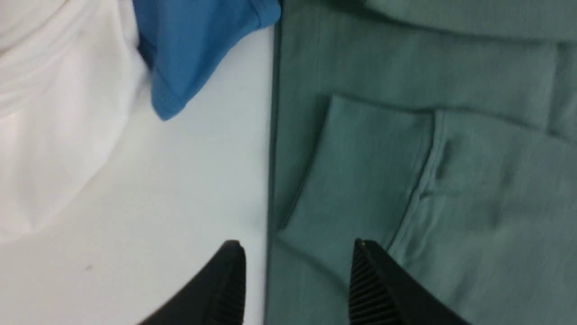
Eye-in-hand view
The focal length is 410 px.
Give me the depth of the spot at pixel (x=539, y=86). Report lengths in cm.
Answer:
~20.0 cm
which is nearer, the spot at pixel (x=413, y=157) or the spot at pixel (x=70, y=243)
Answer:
The spot at pixel (x=413, y=157)
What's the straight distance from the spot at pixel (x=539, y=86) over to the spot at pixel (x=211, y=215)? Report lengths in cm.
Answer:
~18.5 cm
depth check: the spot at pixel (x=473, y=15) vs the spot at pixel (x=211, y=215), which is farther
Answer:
The spot at pixel (x=211, y=215)
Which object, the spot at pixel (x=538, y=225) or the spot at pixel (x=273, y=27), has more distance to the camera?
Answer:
The spot at pixel (x=273, y=27)
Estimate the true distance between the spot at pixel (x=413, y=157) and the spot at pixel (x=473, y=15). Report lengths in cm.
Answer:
~7.6 cm
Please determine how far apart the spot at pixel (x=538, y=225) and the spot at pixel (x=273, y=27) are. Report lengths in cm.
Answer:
~17.0 cm
